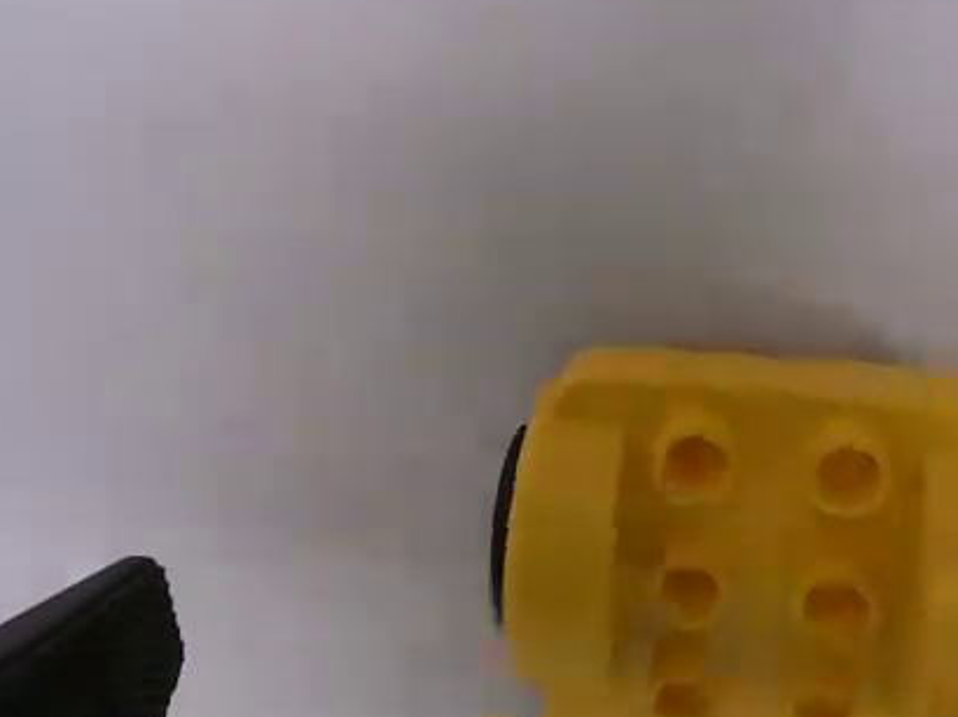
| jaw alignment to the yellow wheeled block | Right: 15 mm / up: 5 mm. |
